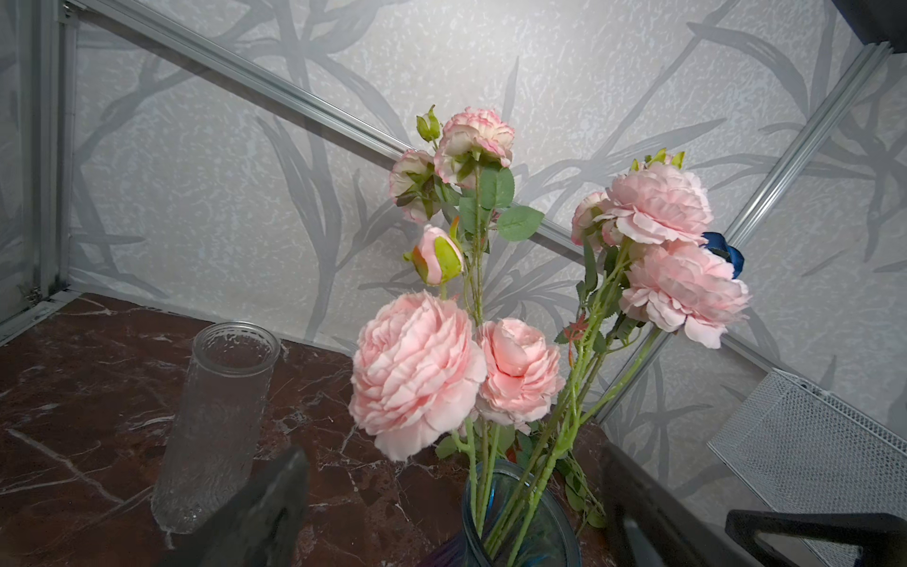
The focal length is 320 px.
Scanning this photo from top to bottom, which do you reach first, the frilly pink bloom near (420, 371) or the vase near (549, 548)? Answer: the frilly pink bloom
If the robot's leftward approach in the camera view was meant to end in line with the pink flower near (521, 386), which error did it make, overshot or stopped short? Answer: overshot
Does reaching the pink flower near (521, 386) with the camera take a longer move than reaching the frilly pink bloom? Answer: yes
